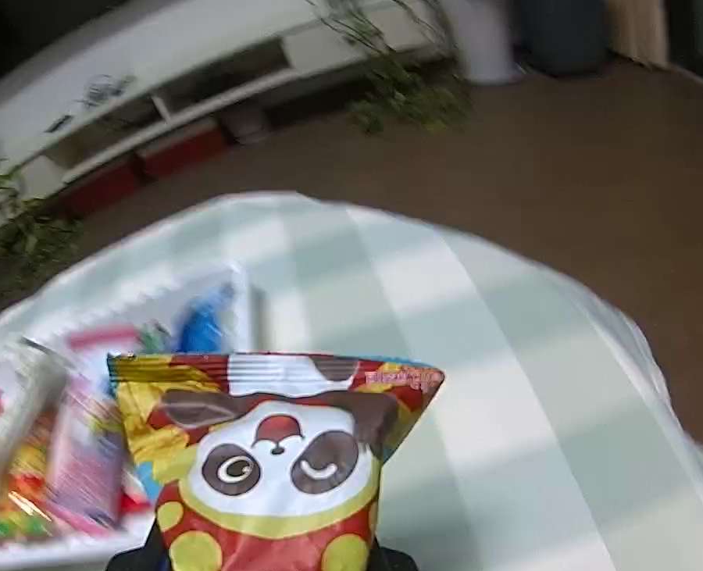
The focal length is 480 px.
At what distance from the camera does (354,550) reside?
0.076 meters

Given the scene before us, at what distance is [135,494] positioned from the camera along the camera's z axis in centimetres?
20.3

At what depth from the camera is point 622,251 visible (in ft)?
3.059

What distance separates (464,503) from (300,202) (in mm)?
293

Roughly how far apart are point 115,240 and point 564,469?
162.3 centimetres

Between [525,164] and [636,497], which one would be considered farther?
[525,164]

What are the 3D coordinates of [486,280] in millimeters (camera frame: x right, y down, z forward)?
(79, -6, 275)

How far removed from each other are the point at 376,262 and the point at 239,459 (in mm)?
236

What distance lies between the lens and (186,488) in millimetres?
78

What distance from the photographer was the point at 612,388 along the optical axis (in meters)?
0.202

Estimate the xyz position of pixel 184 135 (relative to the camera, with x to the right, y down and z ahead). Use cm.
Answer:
(-60.9, -60.4, 171.6)

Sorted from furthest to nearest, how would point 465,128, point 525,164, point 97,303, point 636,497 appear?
point 465,128 > point 525,164 > point 97,303 > point 636,497

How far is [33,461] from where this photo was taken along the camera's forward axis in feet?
0.712

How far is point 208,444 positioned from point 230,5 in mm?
1959

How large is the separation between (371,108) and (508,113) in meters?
0.480

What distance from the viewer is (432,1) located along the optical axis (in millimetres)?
1489

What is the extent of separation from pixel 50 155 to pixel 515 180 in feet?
5.199

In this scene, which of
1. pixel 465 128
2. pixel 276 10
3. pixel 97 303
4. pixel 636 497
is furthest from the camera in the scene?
pixel 276 10

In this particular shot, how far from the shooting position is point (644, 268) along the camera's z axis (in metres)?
0.885

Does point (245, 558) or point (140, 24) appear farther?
point (140, 24)

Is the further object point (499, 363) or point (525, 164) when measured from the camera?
point (525, 164)

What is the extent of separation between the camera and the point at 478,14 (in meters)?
1.499

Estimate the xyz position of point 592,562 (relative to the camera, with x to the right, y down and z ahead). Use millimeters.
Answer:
(100, 98, 146)
